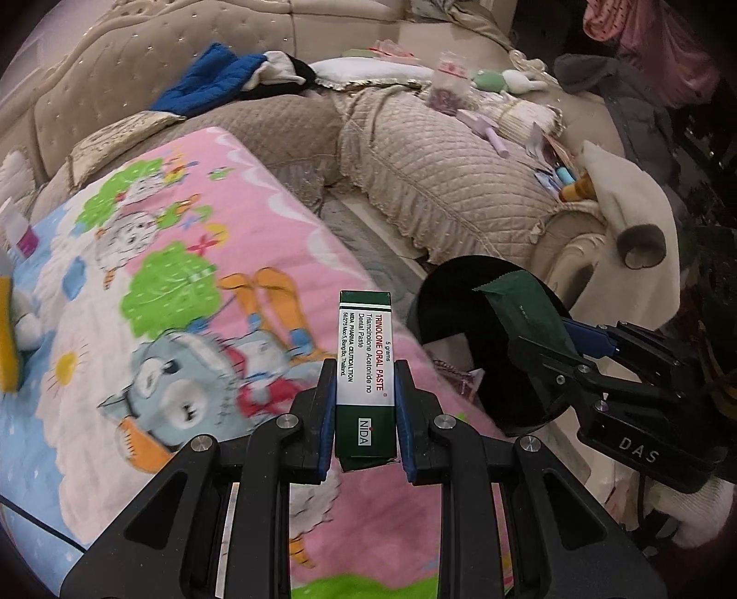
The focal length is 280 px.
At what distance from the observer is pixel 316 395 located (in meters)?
0.093

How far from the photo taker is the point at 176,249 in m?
0.210

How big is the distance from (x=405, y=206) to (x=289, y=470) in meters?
0.924

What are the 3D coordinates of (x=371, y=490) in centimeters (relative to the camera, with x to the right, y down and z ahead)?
(0.3, 10.1, 12.8)

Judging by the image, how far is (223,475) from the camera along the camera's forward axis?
0.063 metres

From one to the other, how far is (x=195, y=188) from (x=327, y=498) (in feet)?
1.056

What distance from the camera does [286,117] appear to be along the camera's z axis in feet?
2.756

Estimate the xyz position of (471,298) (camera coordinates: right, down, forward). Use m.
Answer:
(0.141, -0.003, 0.356)

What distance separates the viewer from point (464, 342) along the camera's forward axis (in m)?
0.388

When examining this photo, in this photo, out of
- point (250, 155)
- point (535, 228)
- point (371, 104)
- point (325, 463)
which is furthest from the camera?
point (371, 104)

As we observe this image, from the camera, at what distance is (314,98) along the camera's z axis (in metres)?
0.940

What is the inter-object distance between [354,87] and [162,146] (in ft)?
3.134

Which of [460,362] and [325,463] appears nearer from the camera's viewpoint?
[325,463]

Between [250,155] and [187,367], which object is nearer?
[187,367]

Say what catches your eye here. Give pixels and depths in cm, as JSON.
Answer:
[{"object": "small green-and-white oral paste box", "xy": [365, 364], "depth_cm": 10.9}, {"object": "pink cartoon quilt", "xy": [184, 258], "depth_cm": 20.5}]

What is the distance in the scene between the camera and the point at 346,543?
0.108m

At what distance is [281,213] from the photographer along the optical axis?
0.820 ft

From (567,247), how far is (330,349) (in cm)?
61.4
